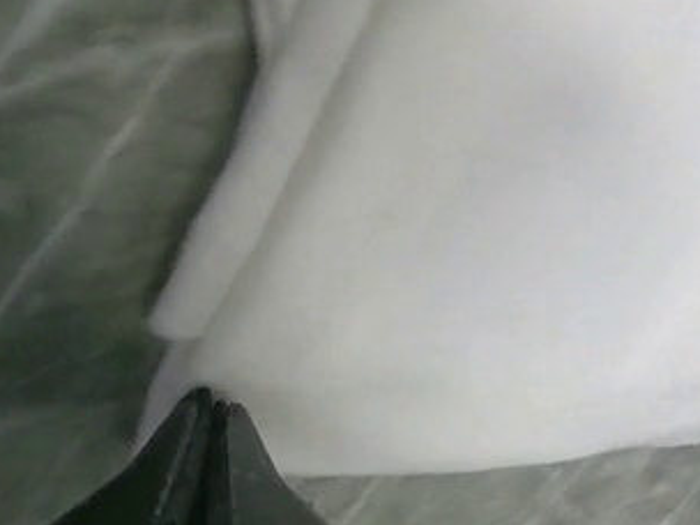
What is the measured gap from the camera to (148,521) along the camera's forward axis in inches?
3.49

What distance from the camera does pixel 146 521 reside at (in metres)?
0.089

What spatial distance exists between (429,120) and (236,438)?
6.3 centimetres

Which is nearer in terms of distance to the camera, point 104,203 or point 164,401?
point 104,203

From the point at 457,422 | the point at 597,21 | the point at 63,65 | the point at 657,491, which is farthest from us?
the point at 657,491

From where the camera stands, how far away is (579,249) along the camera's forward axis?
18.8cm

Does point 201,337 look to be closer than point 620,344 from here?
Yes

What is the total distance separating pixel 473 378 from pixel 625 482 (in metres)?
0.118

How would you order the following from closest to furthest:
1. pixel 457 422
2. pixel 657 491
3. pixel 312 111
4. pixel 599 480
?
pixel 312 111, pixel 457 422, pixel 599 480, pixel 657 491

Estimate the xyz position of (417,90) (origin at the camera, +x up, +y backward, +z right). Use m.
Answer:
(0.027, -0.147, 0.010)

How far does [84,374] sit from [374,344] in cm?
5.3

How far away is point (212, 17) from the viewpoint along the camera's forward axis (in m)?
0.125

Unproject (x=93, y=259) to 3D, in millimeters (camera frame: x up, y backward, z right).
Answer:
(1, -130, -38)

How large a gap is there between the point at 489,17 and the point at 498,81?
12 mm

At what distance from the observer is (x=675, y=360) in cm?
22.2

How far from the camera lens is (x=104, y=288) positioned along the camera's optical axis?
0.134 m

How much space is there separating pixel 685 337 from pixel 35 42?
0.546 feet

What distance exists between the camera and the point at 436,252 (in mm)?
165

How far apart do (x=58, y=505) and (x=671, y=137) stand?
0.452 ft

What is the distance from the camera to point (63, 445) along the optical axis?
142 millimetres

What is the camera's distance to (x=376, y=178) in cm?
14.9

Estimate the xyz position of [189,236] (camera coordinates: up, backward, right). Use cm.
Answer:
(0.4, -13.9, -2.5)
